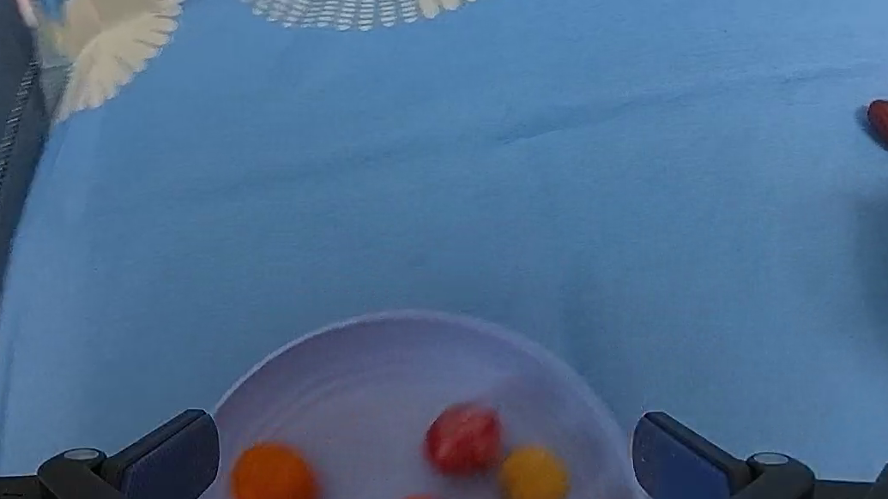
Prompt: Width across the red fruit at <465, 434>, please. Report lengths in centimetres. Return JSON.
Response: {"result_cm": 3.1}

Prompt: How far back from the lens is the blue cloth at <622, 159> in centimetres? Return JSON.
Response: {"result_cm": 32.1}

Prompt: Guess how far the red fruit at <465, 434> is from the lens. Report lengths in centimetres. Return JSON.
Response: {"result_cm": 24.7}

